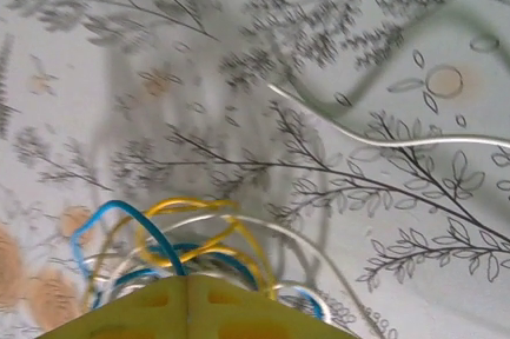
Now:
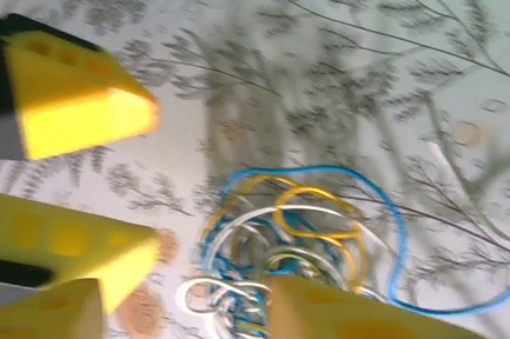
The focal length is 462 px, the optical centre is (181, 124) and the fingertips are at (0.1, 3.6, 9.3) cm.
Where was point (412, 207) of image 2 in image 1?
[374, 178]
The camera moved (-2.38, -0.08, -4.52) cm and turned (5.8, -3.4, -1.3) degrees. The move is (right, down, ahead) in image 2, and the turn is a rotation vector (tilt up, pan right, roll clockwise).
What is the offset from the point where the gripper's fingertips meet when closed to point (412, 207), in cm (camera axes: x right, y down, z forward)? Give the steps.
Match in image 1: (374, 178)
Lens distortion: small
Without the rotation = (374, 178) rotated by (-5.8, 3.4, 1.3) degrees = (409, 233)
Disparity in y = 233 − 207 = 26 px
Pixels from centre = 233 − 124 = 109 px
Depth = (focal length × move down − pixels from centre × move ahead) ÷ disparity = (462 × (-0.08) − 109 × (-4.52)) ÷ 26 = (-36.96 − (-492.68)) ÷ 26 = 455.72 ÷ 26 = 17.5 cm
Right of the camera ≈ 8.9 cm
Down from the camera ≈ 3.2 cm
Offset = (right, down, depth) − fingertips = (8.9, 3.2, 17.5) − (0.1, 3.6, 9.3) = (8.8, -0.4, 8.2) cm
Between the fingers? no
